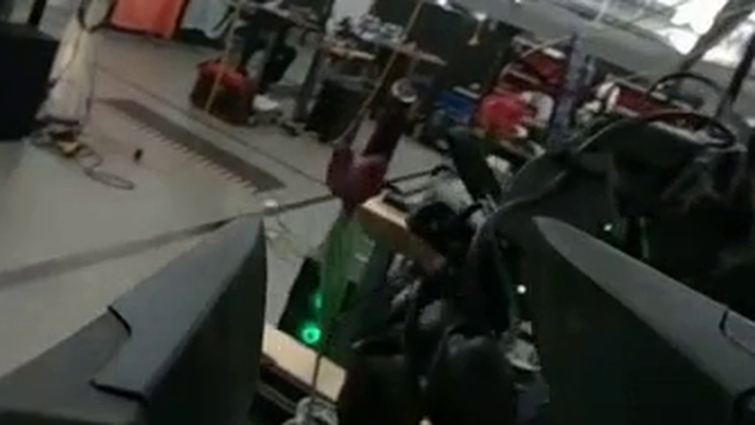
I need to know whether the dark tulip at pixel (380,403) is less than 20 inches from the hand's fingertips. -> Yes
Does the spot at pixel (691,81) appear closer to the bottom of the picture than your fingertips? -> No
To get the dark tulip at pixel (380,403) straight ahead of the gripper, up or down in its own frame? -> Down
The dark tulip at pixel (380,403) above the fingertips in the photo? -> No
